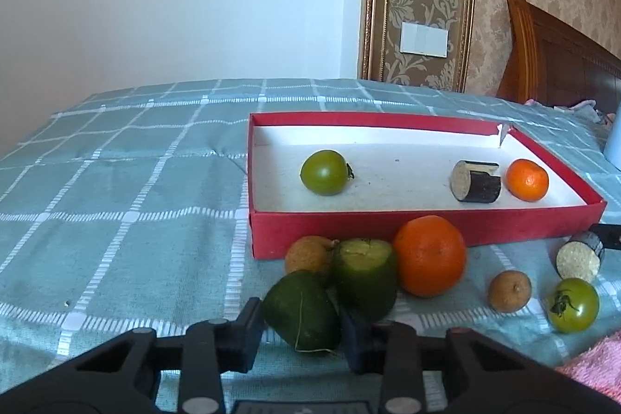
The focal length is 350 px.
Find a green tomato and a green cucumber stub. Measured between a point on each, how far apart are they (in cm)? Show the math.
Green tomato: at (572, 303), depth ≈ 14.3 cm
Green cucumber stub: at (364, 265), depth ≈ 16.0 cm
Offset in the image plane ≈ 12.1 cm
Depth offset = 16.0 − 14.3 = 1.7 cm
Straight-line distance = √(offset in the image plane² + depth offset²) = √(12.1² + 1.7²) = 12.2 cm
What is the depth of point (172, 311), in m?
0.17
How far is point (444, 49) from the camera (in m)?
0.88
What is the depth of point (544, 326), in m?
0.16
